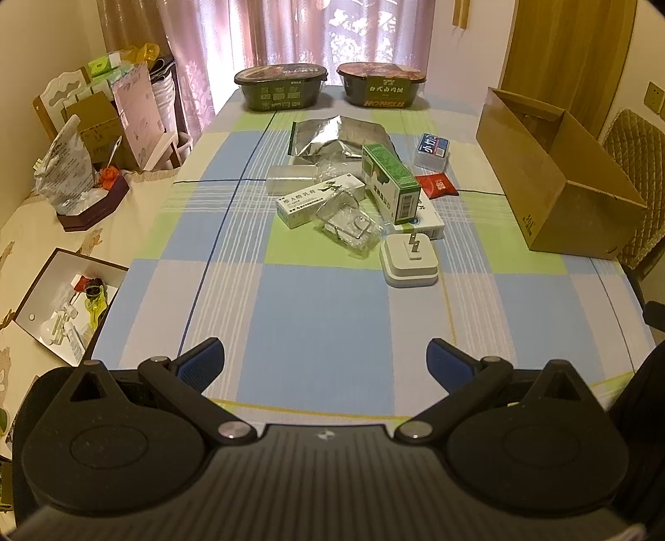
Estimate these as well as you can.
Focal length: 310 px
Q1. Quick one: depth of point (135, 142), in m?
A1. approx. 1.005 metres

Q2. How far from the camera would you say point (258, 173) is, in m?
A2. approx. 0.488 metres

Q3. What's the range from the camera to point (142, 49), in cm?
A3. approx. 106.1 centimetres

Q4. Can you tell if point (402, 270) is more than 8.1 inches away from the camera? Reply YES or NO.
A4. YES

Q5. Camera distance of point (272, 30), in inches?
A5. approx. 47.6 inches

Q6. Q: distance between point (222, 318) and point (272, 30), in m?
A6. approx. 1.528 metres

